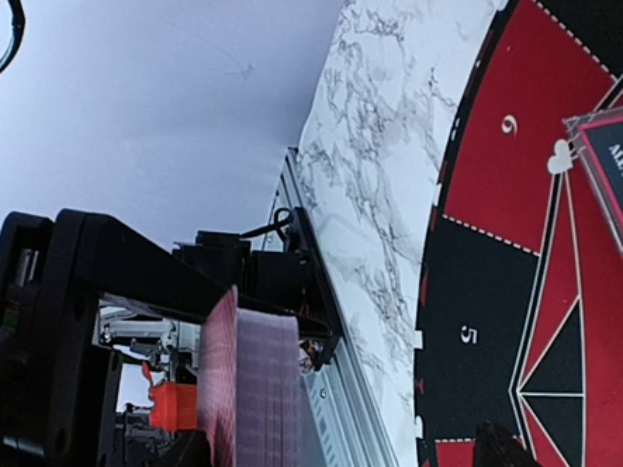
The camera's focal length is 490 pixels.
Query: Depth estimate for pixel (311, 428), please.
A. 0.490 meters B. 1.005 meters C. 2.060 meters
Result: A
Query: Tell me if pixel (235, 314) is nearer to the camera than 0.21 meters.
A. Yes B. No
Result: A
